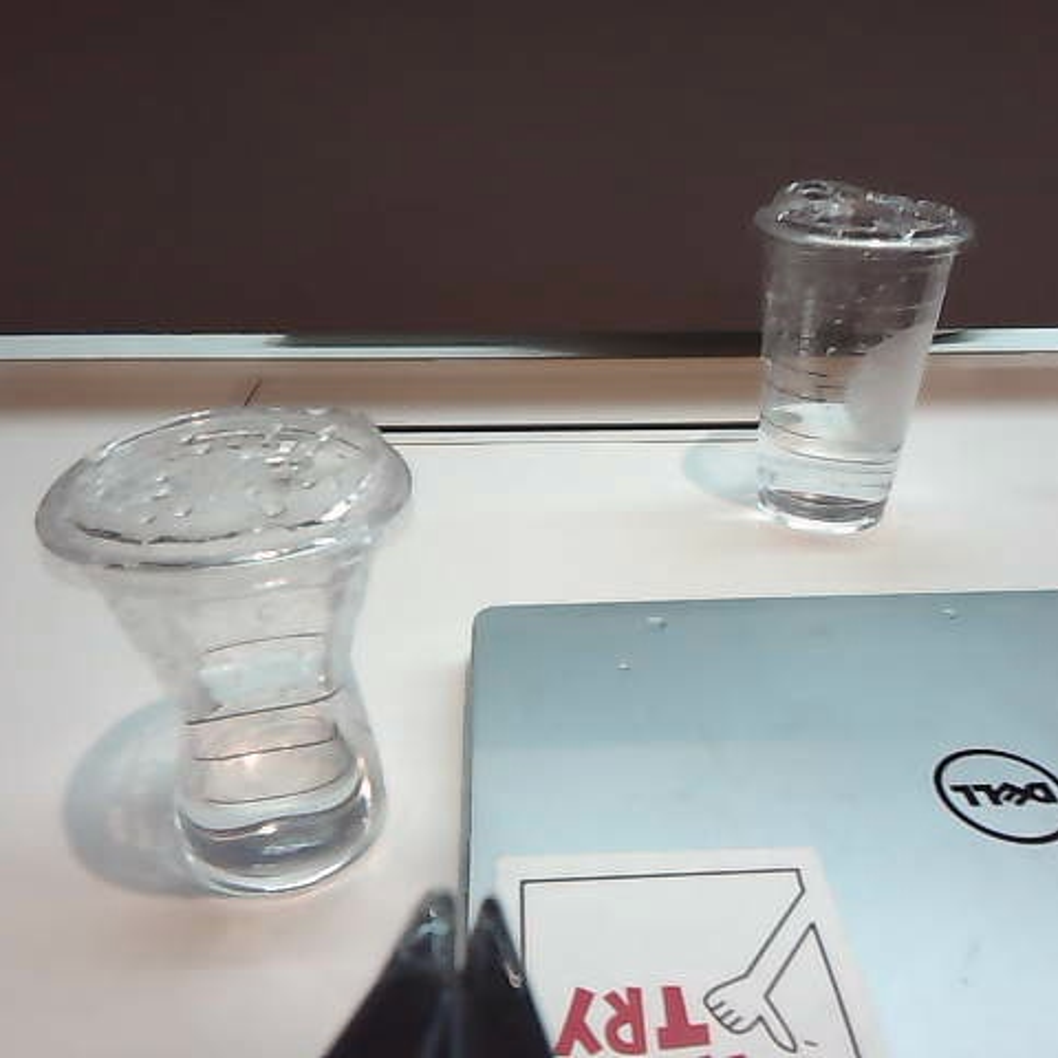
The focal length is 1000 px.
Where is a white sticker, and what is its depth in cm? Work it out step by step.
Location: (686, 959)
Edge pixels: (521, 953), (845, 953)
Apparent span = 845 − 521 = 324 px
Actual span ≈ 8.2 cm
Distance from the camera = focal length × actual span ÷ apparent span = 1000 × 8.2 ÷ 324 = 25.3 cm
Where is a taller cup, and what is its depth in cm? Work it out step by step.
Location: (849, 355)
Edge pixels: (801, 527), (870, 191)
Apparent span = √((870 − 801)² + (527 − 191)²) = 343 px
Actual span ≈ 16.1 cm
Distance from the camera = focal length × actual span ÷ apparent span = 1000 × 16.1 ÷ 343 = 46.9 cm
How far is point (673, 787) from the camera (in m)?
0.307
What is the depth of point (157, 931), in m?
0.283
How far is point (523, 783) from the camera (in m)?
0.308
